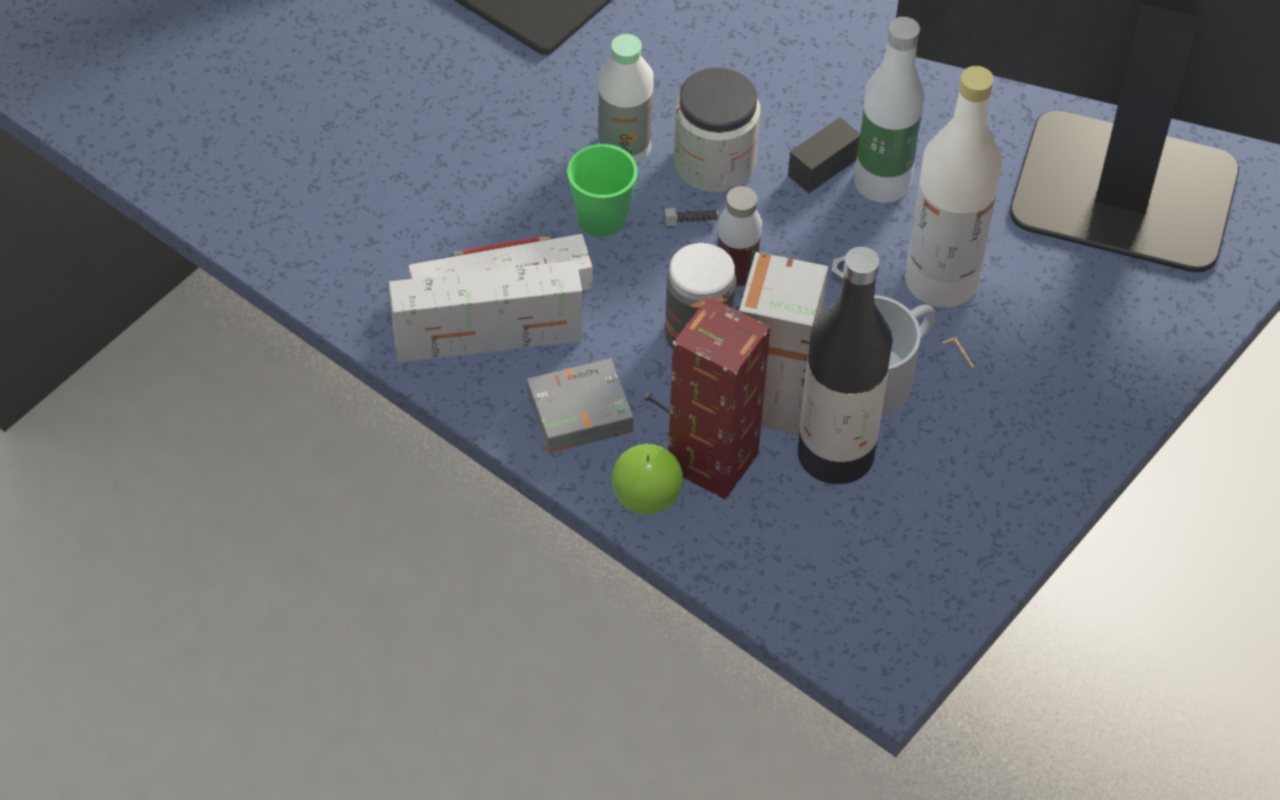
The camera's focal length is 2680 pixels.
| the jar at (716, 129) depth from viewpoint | 273 cm |
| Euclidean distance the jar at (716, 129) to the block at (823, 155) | 13 cm |
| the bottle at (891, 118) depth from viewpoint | 270 cm |
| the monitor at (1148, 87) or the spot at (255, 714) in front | The monitor at (1148, 87) |
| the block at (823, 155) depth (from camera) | 279 cm |
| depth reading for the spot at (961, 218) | 261 cm |
